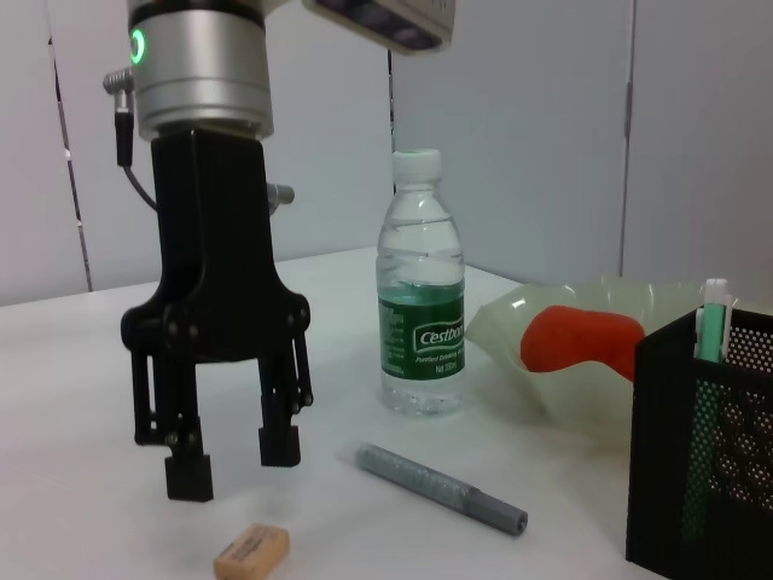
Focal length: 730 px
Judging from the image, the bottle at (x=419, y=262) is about 17.6 cm long.
